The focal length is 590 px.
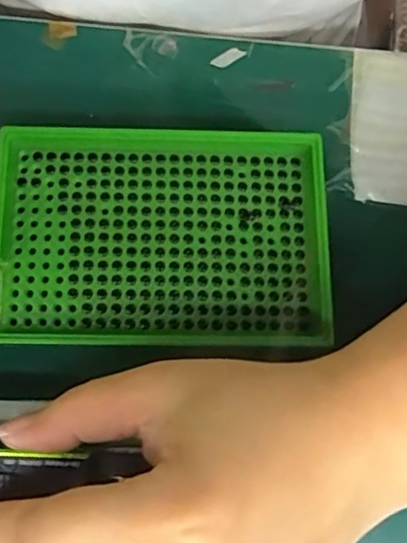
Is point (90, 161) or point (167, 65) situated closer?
point (90, 161)

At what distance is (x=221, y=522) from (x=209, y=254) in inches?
4.82

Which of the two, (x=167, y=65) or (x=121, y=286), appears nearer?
(x=121, y=286)

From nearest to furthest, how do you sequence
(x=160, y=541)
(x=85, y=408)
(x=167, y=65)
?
1. (x=160, y=541)
2. (x=85, y=408)
3. (x=167, y=65)

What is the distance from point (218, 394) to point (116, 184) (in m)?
0.112

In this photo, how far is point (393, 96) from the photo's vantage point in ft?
0.962

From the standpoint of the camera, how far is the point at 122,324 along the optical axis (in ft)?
0.796

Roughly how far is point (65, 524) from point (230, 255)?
13.1 centimetres

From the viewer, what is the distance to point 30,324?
23.9 cm

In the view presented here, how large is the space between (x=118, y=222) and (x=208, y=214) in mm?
39

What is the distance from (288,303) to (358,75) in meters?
0.122

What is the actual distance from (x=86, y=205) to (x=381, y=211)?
0.441 ft

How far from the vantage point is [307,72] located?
0.945 ft

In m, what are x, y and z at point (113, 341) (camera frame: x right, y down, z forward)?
(-0.037, 0.029, 0.240)

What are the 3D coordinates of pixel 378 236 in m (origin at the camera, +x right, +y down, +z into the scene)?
(0.078, -0.016, 0.272)

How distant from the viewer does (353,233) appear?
27.4 centimetres

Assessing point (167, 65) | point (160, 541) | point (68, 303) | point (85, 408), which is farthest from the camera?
point (167, 65)

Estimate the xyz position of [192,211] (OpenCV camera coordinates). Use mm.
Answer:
(-5, -26, 254)

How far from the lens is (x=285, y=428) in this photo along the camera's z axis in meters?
0.173

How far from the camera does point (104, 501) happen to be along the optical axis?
0.510ft

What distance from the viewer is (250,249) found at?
254mm

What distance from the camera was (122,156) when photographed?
25.5 cm
